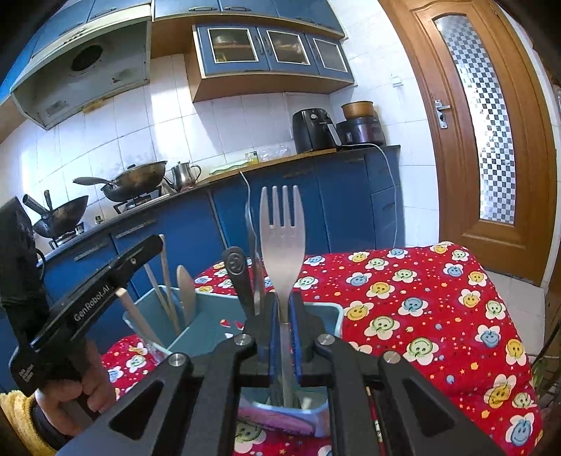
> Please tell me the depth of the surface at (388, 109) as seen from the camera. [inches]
44.0 in
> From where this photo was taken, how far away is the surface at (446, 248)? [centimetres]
31.0 cm
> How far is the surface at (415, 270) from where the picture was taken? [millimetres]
291 mm
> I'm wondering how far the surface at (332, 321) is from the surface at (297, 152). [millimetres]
1267 mm
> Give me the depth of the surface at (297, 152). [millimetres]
1235 mm
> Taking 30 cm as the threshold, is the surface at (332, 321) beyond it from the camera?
no
